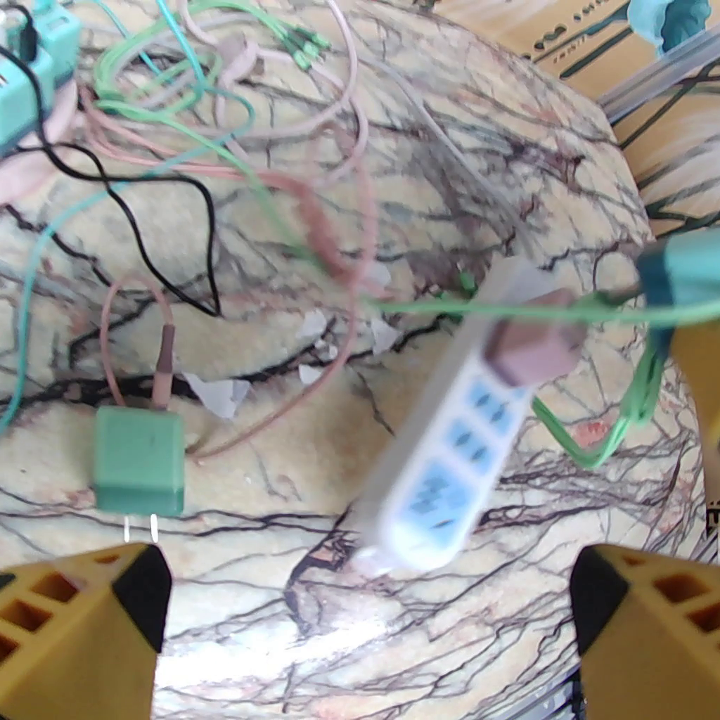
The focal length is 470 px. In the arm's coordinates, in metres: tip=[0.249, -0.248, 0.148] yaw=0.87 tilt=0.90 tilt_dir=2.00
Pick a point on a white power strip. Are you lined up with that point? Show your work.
White power strip: at (421, 503)
Going straight down, the gripper lands at: (211, 521)
Gap right in the picture ≈ 0.080 m
Gap up in the picture ≈ 0.010 m
Picture right, in the arm's axes = (cos(yaw), sin(yaw)) = (cos(0.87), sin(0.87)) = (0.645, 0.764)
Picture up, in the arm's axes = (-sin(yaw), cos(yaw)) = (-0.764, 0.645)
Move = gap right × picture right + gap up × picture up = 0.080 × (0.645, 0.764) + 0.010 × (-0.764, 0.645) = (0.044, 0.068) m
Target = tip + move = (0.249, -0.248) + (0.044, 0.068) = (0.293, -0.180) m
Distance to move = √(0.044² + 0.068²) = 0.081 m
Lined up (within 0.02 m)? 0.081 ≥ 0.02, so no
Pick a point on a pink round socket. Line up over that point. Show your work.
Pink round socket: at (21, 174)
Going straight down, the gripper lands at: (211, 521)
Gap right in the picture ≈ -0.131 m
Gap up in the picture ≈ 0.157 m
Picture right, in the arm's axes = (cos(yaw), sin(yaw)) = (cos(0.87), sin(0.87)) = (0.645, 0.764)
Picture up, in the arm's axes = (-sin(yaw), cos(yaw)) = (-0.764, 0.645)
Move = gap right × picture right + gap up × picture up = -0.131 × (0.645, 0.764) + 0.157 × (-0.764, 0.645) = (-0.204, 0.001) m
Target = tip + move = (0.249, -0.248) + (-0.204, 0.001) = (0.045, -0.247) m
Distance to move = √((-0.204)² + 0.001²) = 0.204 m
Lined up to begin with (within 0.02 m)? 0.204 ≥ 0.02, so no
